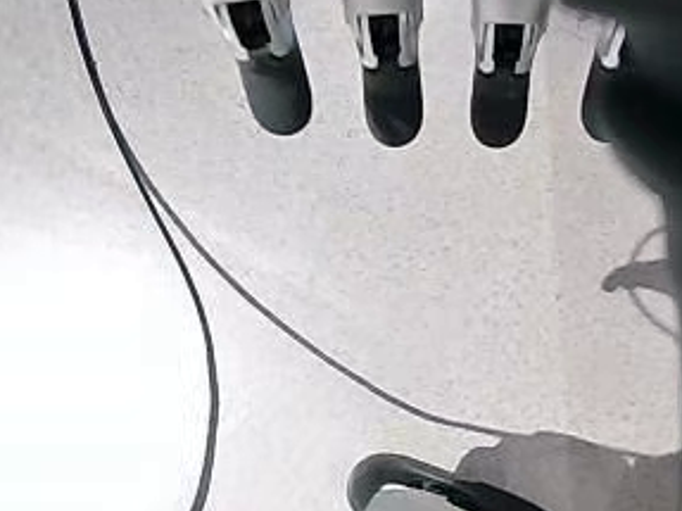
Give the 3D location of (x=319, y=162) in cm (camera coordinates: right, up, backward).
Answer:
(-1.6, 8.1, -65.9)

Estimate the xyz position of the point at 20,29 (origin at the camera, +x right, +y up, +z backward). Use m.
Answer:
(-0.272, 0.192, -0.702)

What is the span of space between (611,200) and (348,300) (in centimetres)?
25.5

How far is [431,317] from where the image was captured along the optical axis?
62.3cm

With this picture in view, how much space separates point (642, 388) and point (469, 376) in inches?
6.06

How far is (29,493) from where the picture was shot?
61.1 cm

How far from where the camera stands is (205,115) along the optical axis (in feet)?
2.21

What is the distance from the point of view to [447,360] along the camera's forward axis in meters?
0.61

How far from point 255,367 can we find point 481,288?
206 millimetres

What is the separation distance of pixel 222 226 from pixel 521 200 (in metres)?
0.27

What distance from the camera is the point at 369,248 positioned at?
2.099ft

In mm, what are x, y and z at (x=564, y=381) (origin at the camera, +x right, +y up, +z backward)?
(196, -109, -605)

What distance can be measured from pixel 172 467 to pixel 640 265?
0.44 m

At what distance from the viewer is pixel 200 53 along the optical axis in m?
0.69

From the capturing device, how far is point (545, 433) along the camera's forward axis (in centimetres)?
59.6

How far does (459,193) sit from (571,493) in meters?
0.28

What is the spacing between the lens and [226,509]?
59.6 cm

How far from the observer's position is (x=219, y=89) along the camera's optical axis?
67.9cm
